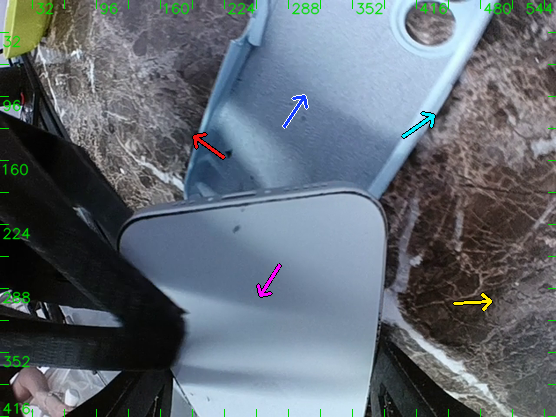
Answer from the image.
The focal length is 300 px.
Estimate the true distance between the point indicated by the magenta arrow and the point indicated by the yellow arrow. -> Approximately 8.1 cm.
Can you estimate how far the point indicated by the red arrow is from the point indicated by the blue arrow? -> Approximately 6.4 cm.
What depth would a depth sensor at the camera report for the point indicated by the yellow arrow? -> Approximately 8.2 cm.
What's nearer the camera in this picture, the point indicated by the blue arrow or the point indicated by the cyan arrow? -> That's the point indicated by the cyan arrow.
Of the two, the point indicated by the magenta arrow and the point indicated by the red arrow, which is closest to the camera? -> The point indicated by the magenta arrow sits closer.
